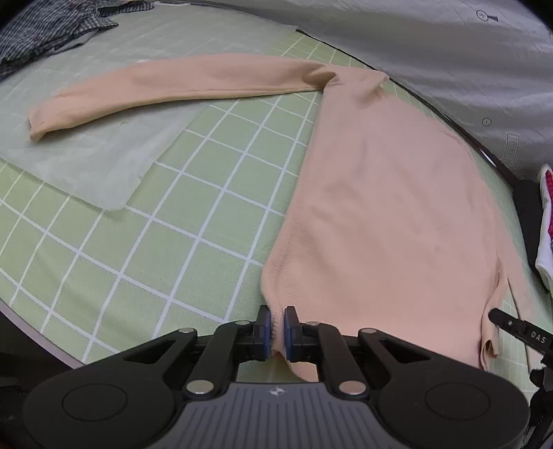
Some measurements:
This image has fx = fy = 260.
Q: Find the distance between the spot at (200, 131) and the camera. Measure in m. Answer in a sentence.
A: The depth is 0.213 m.
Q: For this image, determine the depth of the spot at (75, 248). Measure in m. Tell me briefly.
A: About 0.141 m.
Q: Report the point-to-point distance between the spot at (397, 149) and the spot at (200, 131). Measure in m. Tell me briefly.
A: About 0.254 m apart.
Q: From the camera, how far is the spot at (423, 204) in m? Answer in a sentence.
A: I'd say 0.273 m.
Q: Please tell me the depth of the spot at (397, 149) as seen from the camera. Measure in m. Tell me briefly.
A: 0.304 m, roughly.
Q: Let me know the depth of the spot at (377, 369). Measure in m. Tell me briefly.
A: 0.072 m from the camera.
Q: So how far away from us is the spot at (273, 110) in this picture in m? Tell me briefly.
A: Close to 0.257 m.
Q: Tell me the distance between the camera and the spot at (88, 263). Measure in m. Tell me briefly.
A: 0.141 m.
